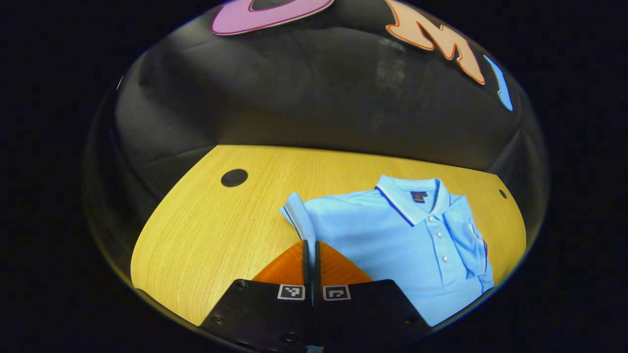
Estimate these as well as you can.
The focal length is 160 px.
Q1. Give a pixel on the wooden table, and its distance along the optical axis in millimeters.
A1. (206,230), 168 mm

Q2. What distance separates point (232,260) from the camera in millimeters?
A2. approximately 141 mm

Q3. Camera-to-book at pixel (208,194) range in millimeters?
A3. not found

